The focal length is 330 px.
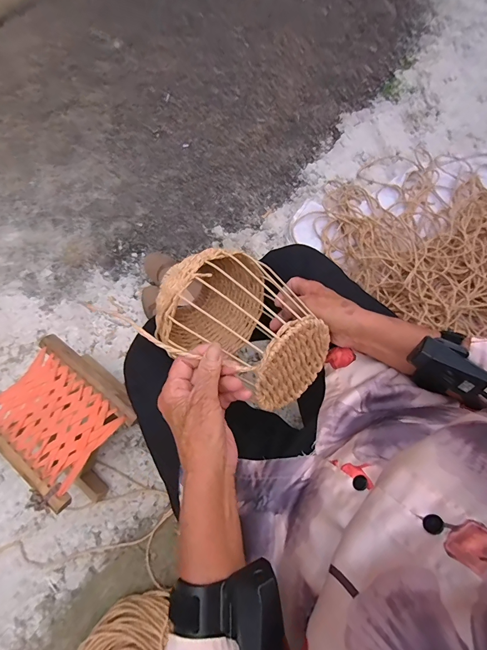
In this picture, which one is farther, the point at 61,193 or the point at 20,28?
the point at 20,28

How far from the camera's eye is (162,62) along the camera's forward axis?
136.9 centimetres

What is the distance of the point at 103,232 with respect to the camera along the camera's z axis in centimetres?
104.6

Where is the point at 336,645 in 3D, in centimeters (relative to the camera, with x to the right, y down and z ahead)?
(5.4, 18.6, 19.3)

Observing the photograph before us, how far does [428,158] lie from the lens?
43.72 inches

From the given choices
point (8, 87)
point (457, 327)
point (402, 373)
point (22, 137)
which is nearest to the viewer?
point (402, 373)

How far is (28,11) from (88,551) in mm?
2143

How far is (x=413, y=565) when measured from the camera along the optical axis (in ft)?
0.654

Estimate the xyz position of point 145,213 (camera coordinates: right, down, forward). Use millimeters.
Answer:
(-310, -352, 1058)

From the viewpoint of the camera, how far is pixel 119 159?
115.0cm

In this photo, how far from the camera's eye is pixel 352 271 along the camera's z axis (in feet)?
3.109

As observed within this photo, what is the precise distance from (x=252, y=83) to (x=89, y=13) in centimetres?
90.5

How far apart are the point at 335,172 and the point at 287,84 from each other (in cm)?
49.4

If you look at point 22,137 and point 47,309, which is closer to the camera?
point 47,309

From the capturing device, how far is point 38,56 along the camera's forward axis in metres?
1.438

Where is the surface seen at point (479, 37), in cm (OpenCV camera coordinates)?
(102.5, -124.8, 144.7)

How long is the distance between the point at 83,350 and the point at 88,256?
305 mm

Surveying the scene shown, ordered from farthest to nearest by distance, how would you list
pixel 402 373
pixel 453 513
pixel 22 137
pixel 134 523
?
pixel 22 137 > pixel 134 523 > pixel 402 373 > pixel 453 513

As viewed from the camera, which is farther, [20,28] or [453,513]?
[20,28]

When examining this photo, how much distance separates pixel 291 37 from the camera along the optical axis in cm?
142.5

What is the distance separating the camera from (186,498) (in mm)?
278

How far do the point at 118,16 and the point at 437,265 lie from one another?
1.746 metres

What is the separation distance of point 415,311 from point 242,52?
128.2 centimetres
